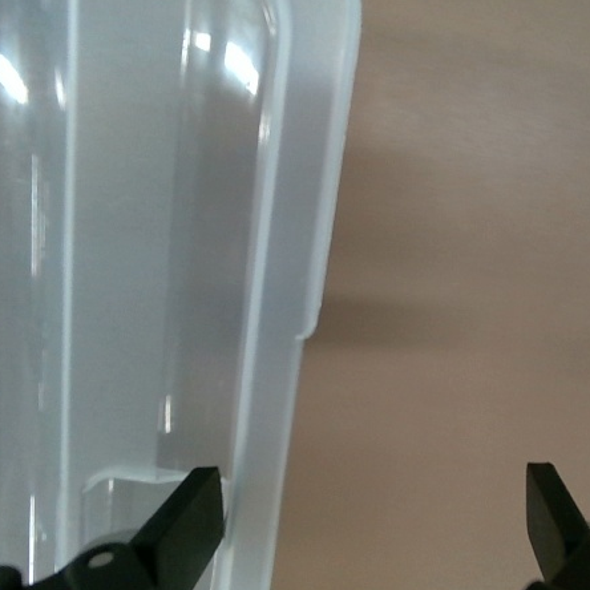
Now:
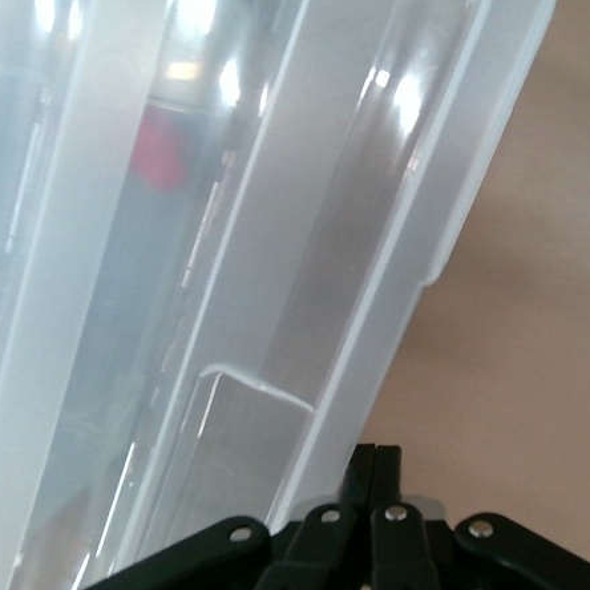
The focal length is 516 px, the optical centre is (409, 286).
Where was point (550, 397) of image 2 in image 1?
[360, 337]
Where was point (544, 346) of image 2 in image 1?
[338, 289]
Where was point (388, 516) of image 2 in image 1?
on the gripper
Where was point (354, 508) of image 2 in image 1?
on the gripper
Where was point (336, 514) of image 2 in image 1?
on the gripper
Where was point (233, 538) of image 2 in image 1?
on the gripper
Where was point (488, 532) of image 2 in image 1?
on the gripper
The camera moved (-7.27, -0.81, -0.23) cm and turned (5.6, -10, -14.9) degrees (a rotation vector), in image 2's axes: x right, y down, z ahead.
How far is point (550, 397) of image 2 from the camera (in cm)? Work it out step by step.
Same point in image 1: (360, 337)
Lens distortion: small
With the camera's turn undone = (360, 337) rotated by (-5.6, 10, 14.9) degrees = (431, 385)
Disparity in x = 431 - 550 = -119 px
Pixels from centre = 431 - 409 = 22 px
Depth = (focal length * move right - pixels from centre * move ahead) / disparity = (516 * (-7.27) - 22 * (-0.23)) / (-119) = (-3751.32 - (-5.06)) / (-119) = -3746.26 / (-119) = 31.5 cm
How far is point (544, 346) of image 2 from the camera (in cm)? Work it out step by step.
Same point in image 1: (338, 289)
Lens distortion: small
With the camera's turn undone = (338, 289) rotated by (-5.6, 10, 14.9) degrees = (423, 332)
Disparity in x = 423 - 544 = -121 px
Pixels from centre = 423 - 409 = 14 px
Depth = (focal length * move right - pixels from centre * move ahead) / disparity = (516 * (-7.27) - 14 * (-0.23)) / (-121) = (-3751.32 - (-3.22)) / (-121) = -3748.1 / (-121) = 31.0 cm
